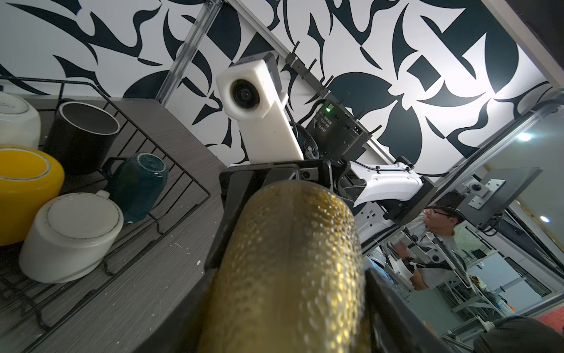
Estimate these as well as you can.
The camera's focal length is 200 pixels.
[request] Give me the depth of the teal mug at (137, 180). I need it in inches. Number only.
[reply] 13.1
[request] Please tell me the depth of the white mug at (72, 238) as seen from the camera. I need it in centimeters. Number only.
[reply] 23.8
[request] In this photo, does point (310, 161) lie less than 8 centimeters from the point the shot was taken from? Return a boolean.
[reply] false
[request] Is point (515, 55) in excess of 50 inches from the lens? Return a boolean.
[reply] false
